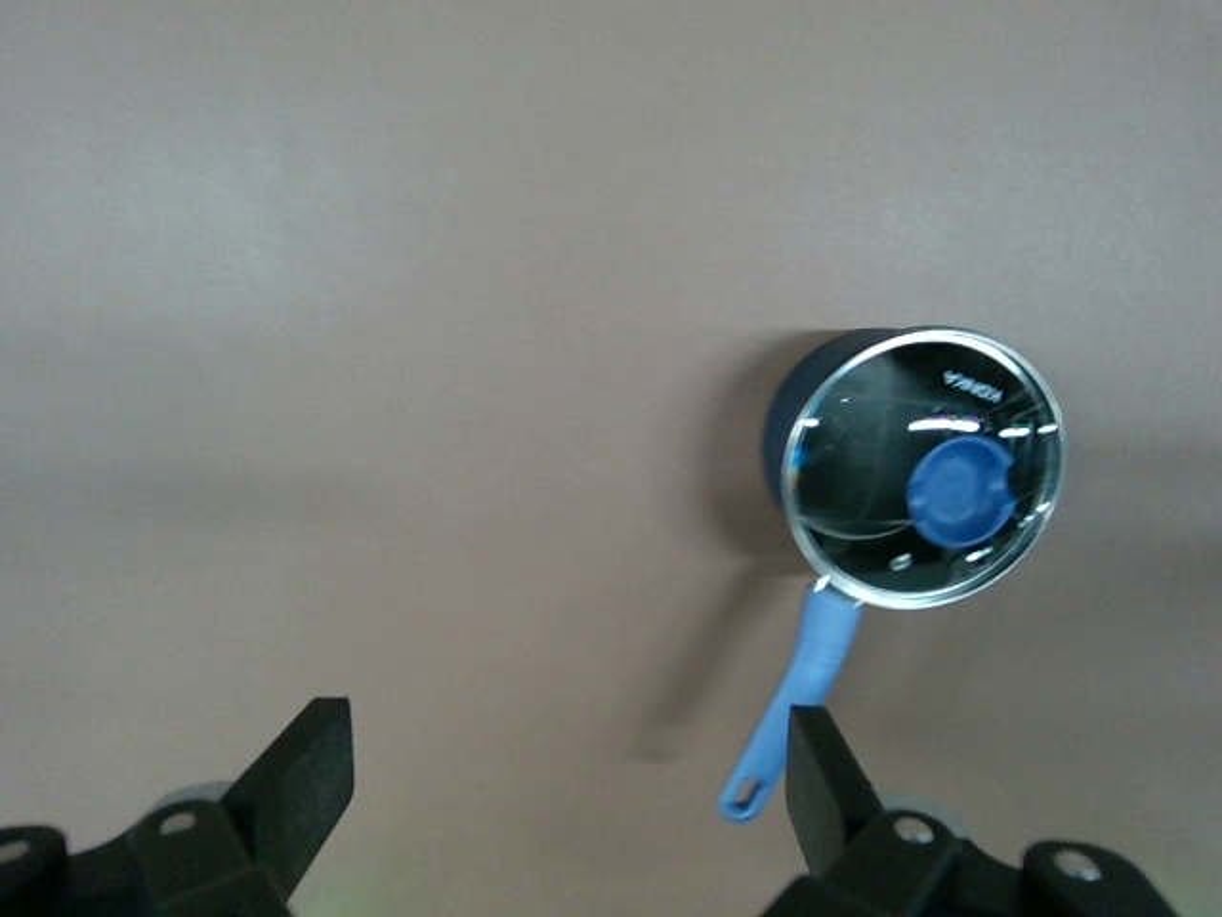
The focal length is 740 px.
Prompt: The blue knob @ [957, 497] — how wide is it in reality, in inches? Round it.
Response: 2

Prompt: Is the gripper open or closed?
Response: Open

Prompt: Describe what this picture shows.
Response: A dark blue pot with a lid and a lighter blue handle sits on a plain greyish-beige surface, with two black gripper fingers at the bottom of the view.

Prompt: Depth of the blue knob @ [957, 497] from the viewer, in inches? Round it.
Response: 16

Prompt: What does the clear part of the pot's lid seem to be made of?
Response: It seems to be made of glass.

